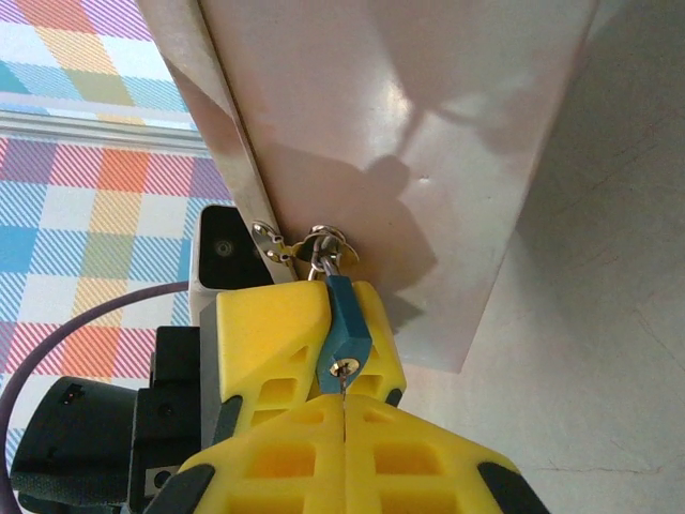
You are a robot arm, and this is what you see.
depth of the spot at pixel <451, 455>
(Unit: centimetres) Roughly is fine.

7 centimetres

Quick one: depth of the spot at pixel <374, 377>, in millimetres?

127 millimetres

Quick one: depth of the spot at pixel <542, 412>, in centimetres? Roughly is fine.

22 centimetres

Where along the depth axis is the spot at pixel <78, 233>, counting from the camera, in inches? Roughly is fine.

31 inches

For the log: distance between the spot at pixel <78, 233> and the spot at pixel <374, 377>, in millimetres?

831 millimetres

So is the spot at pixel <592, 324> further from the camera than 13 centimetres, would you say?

yes

